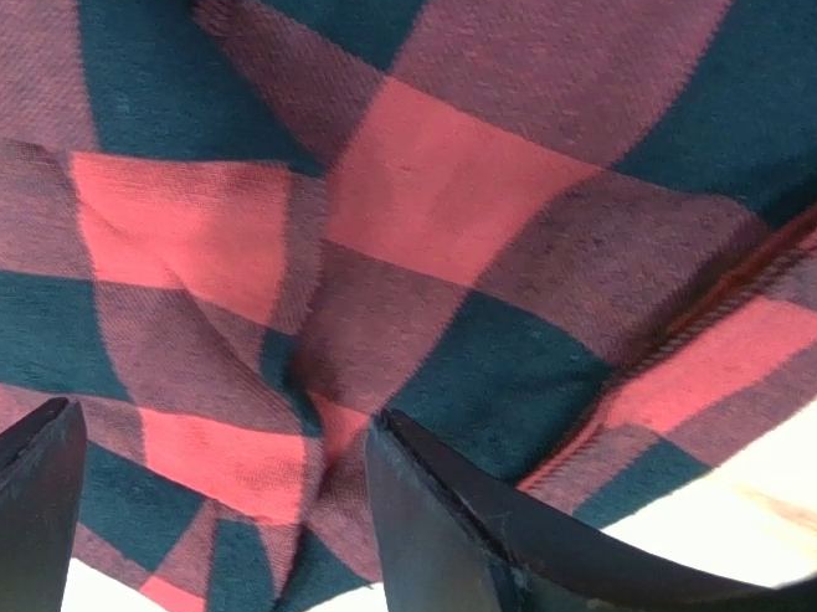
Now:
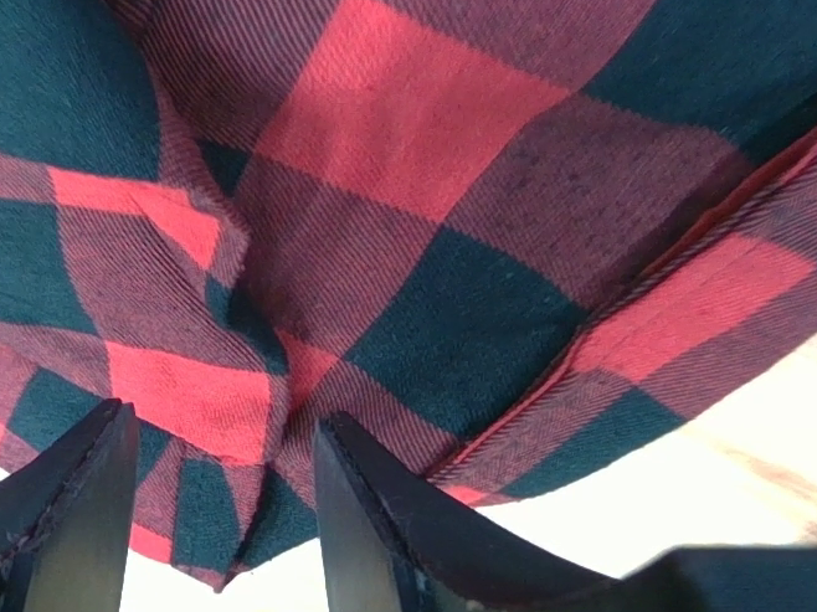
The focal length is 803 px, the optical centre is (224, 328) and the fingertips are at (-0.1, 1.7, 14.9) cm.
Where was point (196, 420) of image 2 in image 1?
[231, 481]
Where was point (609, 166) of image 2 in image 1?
[633, 233]
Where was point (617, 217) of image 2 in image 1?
[641, 279]
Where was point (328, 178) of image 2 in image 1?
[362, 249]
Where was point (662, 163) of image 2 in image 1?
[683, 229]
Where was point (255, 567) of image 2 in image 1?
out of view
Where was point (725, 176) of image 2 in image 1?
[744, 239]
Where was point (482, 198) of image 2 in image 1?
[511, 263]
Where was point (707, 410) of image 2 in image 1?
[731, 458]
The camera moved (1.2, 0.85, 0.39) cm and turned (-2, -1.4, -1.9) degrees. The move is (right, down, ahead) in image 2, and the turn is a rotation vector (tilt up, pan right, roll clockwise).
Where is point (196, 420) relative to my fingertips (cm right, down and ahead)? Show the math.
Match in image 1: (231, 481)
Lens distortion: small
Without the rotation = (231, 481) rotated by (2, 1.4, 1.9) degrees = (246, 453)
Parallax in x = 246 - 196 = 50 px
Pixels from centre = 246 - 224 = 22 px
Depth = (focal length · move right - pixels from centre · move ahead) / parallax = (803 · 1.2 - 22 · 0.39) / 50 = (963.6 - 8.58) / 50 = 955.02 / 50 = 19.1 cm
Right of the camera = (x - centre x) · depth / focal length = (196 - 224) · 19.1 / 803 = -0.7 cm
Down from the camera = (y - centre y) · depth / focal length = (420 - 328) · 19.1 / 803 = 2.2 cm
Offset = (right, down, depth) - fingertips = (-0.7, 2.2, 19.1) - (-0.1, 1.7, 14.9) = (-0.6, 0.5, 4.2) cm
Would closing now pinch that exact spot? no
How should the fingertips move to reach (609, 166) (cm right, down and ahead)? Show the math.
Match in image 1: (633, 233)
Lens distortion: small
Without the rotation = (633, 233) rotated by (2, 1.4, 1.9) degrees = (663, 217)
Parallax in x = 663 - 609 = 54 px
Pixels from centre = 663 - 224 = 439 px
Depth = (focal length · move right - pixels from centre · move ahead) / parallax = (803 · 1.2 - 439 · 0.39) / 54 = (963.6 - 171.21) / 54 = 792.39 / 54 = 14.7 cm
Right of the camera = (x - centre x) · depth / focal length = (609 - 224) · 14.7 / 803 = 7.0 cm
Down from the camera = (y - centre y) · depth / focal length = (166 - 328) · 14.7 / 803 = -3.0 cm
Offset = (right, down, depth) - fingertips = (7.0, -3.0, 14.7) - (-0.1, 1.7, 14.9) = (7.1, -4.7, -0.2) cm
Would closing now pinch that exact spot? no
